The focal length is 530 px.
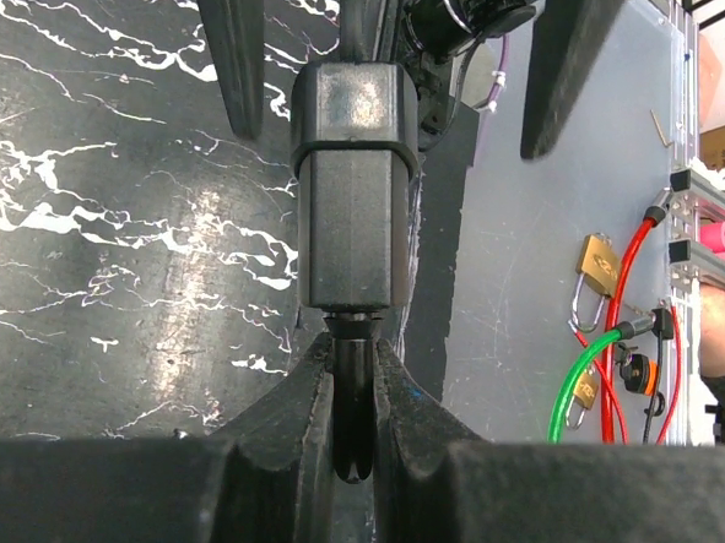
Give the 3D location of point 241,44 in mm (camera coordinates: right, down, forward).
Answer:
(-27, -51, 121)

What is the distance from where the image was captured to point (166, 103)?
1.264 ft

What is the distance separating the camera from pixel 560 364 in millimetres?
580

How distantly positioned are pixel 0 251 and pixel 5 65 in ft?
0.391

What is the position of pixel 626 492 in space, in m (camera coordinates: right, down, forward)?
(0.016, 0.013, 0.031)

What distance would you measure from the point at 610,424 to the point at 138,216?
0.540 m

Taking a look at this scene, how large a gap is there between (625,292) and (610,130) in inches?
8.44

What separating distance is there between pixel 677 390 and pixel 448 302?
40.9 cm

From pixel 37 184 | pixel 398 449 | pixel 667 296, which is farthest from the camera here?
pixel 667 296

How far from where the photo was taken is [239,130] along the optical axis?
5.43 inches

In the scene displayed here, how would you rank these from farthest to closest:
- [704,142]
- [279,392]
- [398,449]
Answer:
[704,142], [279,392], [398,449]

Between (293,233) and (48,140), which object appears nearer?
(48,140)

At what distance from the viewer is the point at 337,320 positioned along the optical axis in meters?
0.109

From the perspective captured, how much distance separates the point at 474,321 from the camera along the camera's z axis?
51.8 centimetres

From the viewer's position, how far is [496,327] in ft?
1.753

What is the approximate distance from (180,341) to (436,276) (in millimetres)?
240

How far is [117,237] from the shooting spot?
1.161ft

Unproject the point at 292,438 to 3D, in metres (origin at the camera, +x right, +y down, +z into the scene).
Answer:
(-0.010, 0.025, 0.078)

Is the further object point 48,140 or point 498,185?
point 498,185

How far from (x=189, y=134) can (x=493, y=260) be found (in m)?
0.316

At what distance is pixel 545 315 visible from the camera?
57.7cm

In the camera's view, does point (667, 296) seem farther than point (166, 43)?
Yes

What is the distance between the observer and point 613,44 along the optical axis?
28.83 inches
